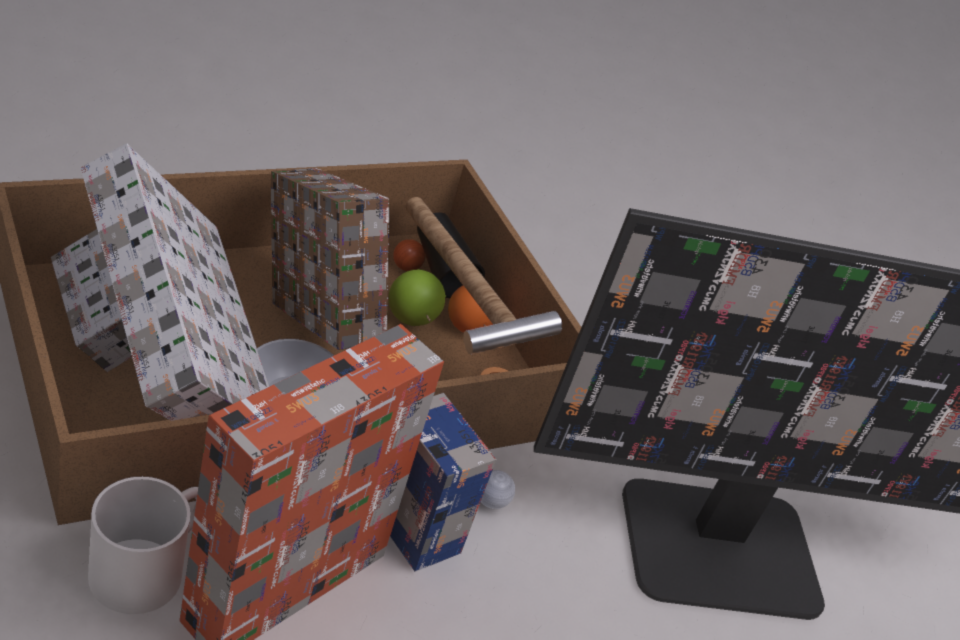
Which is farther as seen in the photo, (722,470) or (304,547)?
(722,470)

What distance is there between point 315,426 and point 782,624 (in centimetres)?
62.3

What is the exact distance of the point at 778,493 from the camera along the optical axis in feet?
4.789

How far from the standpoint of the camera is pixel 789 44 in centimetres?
247.1

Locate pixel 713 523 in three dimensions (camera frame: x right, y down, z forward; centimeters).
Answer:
(26.2, 22.8, 134.4)

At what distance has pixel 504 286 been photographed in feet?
5.085

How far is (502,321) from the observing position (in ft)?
4.445

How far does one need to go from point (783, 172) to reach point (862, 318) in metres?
0.972

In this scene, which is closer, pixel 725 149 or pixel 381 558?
pixel 381 558

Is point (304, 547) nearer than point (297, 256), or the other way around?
point (304, 547)

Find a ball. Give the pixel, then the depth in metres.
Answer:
[498,490], 1.301 metres

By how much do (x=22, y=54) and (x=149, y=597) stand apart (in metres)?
0.990

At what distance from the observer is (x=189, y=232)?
130.1cm

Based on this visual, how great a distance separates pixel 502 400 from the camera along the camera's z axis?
134.0 centimetres

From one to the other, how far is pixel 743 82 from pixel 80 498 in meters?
1.563

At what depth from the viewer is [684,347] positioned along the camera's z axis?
3.778 feet

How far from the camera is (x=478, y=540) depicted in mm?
1290

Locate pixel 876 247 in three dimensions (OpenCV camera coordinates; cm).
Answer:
(64.4, -11.8, 195.0)
